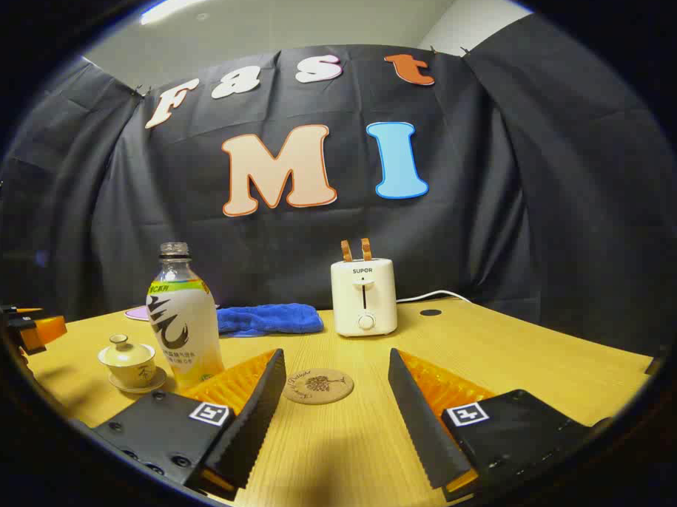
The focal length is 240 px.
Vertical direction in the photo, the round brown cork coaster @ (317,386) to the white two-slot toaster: up.
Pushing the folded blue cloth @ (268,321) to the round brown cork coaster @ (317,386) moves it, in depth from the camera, closer
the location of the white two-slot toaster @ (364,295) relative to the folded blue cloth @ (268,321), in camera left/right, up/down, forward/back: 214 millimeters to the right, 84 millimeters up and 49 millimeters back
